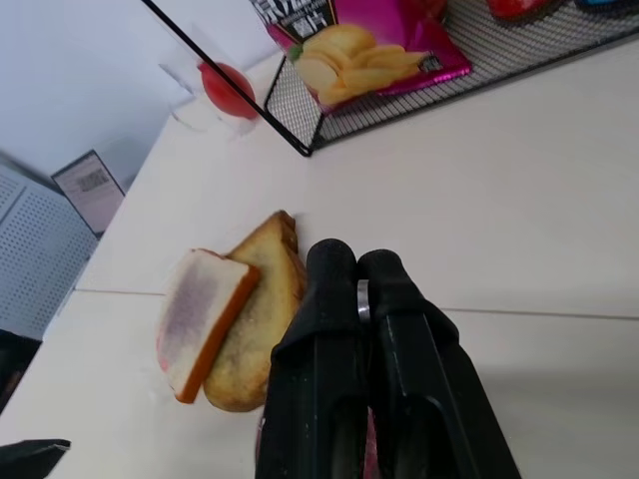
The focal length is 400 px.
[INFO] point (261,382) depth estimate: 253 mm
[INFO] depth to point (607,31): 238 mm
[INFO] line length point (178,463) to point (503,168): 305 mm
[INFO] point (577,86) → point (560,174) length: 66 mm
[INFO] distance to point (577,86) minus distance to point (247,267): -61 mm
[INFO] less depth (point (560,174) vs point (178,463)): Point (560,174)
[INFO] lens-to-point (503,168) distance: 241 mm
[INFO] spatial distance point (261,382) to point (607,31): 306 mm
